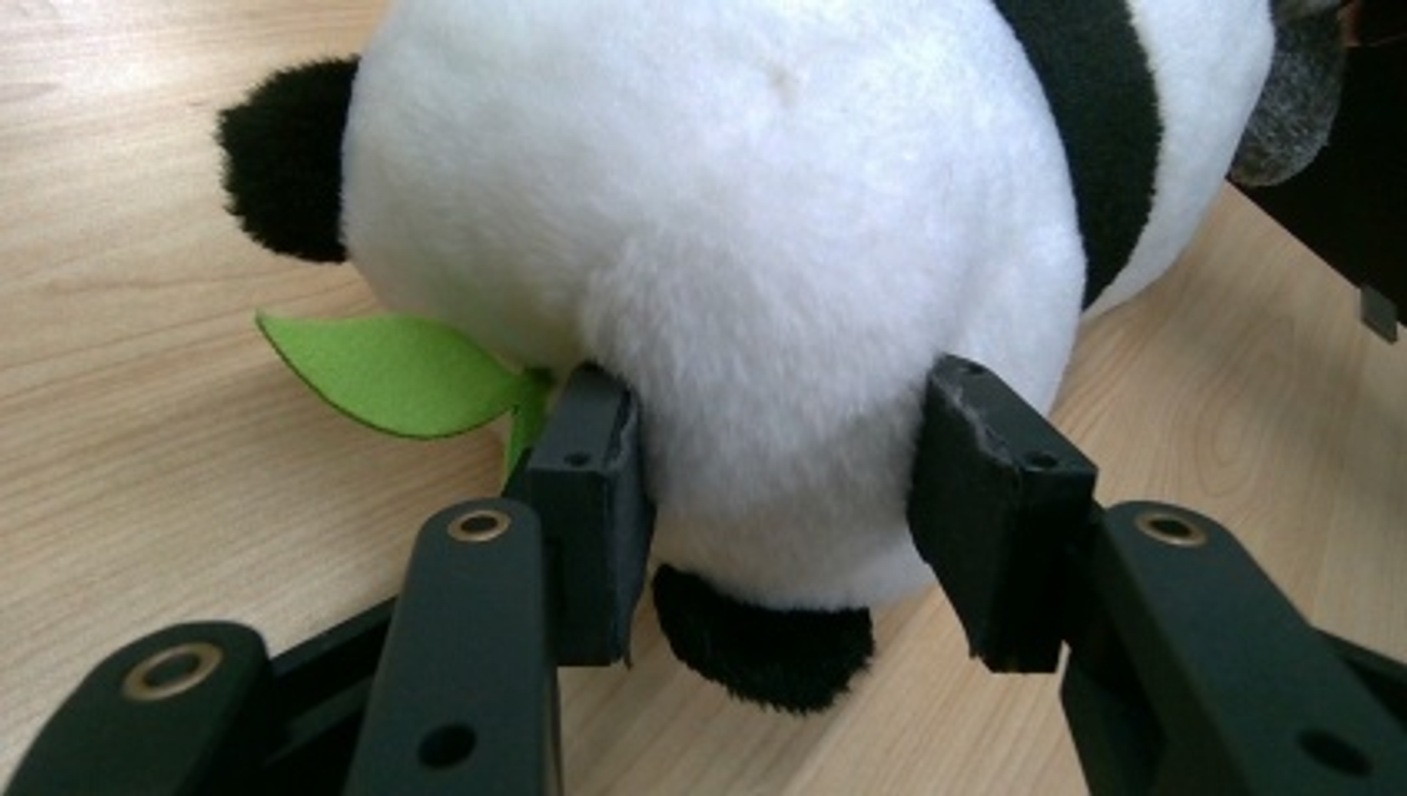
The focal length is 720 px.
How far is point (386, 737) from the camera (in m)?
0.048
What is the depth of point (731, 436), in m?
0.083
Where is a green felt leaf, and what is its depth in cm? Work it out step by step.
Pixel: (403, 373)
Edges: (386, 428), (413, 319)
Apparent size = √((413 - 386)² + (428 - 319)²) = 112 px
Physical size ≈ 1.6 cm
Depth = focal length · physical size / apparent size = 720 · 1.6 / 112 = 10.3 cm
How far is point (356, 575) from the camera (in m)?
0.137
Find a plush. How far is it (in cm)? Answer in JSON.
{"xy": [754, 200], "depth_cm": 7.9}
